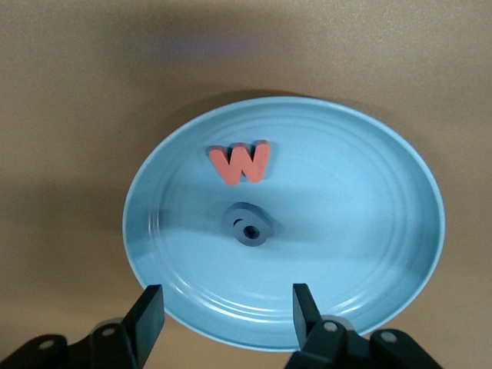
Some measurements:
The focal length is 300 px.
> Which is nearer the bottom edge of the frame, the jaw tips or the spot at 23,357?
The spot at 23,357
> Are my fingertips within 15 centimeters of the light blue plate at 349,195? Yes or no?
Yes
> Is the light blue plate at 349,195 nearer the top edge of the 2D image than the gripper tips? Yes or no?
Yes
